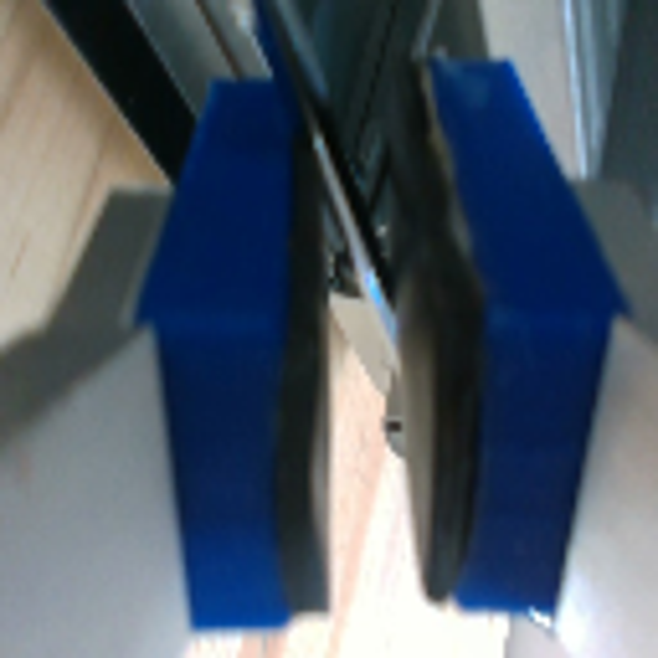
In this picture, how far from the camera is point 223,69 (cm)? No need to be exact.

15 cm

Is point 377,542 less than 20 cm out from the lens?

no

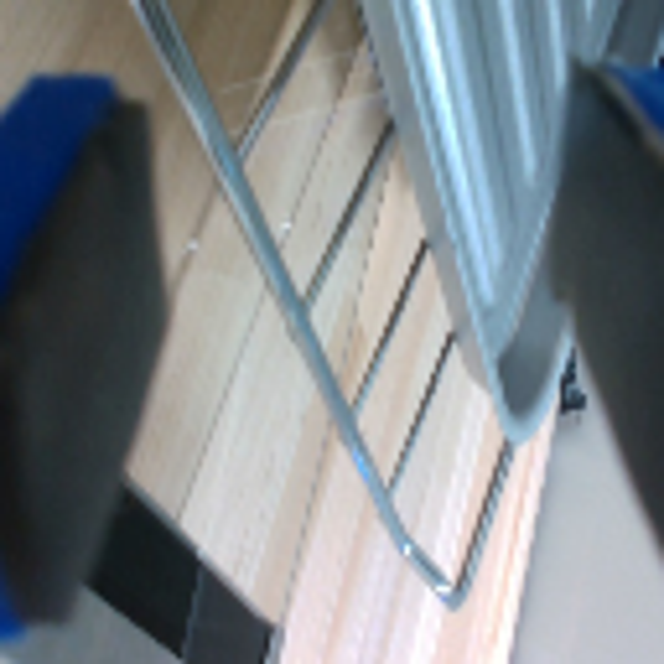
In this picture, how far from the camera is point 448,453 (cm)? No need to be exact.

39 cm

Is point 593,568 less than 30 cm out from the lens?

no

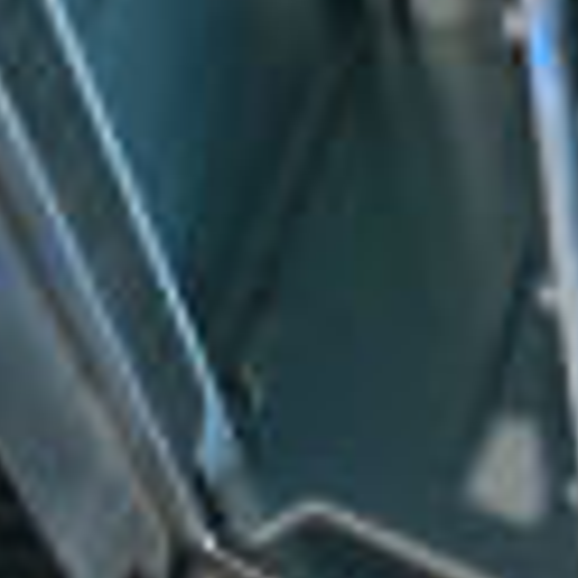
In this picture, how far from the camera is point 330,377 (cm)? No need to be exact.

20 cm

Is point 340,452 less than 47 cm out from the lens?

yes

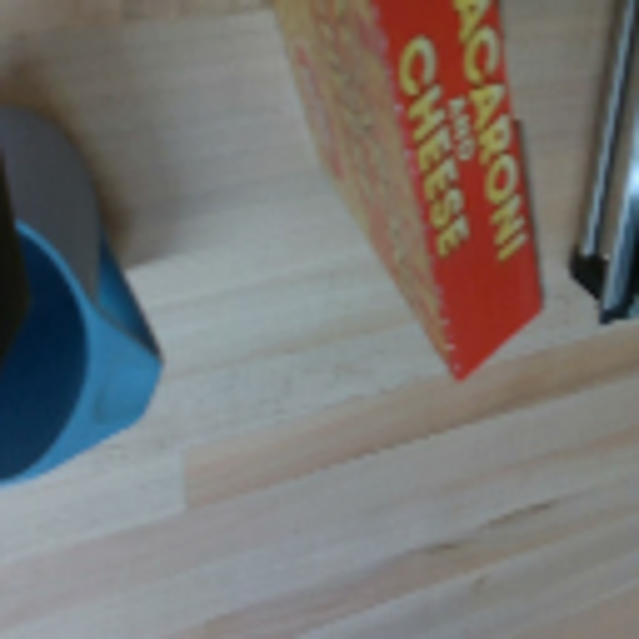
In this picture, how far from the camera is point 92,531 (cm)? No need to be exact.

39 cm

Is point 172,496 less than 18 cm out from the lens?

no

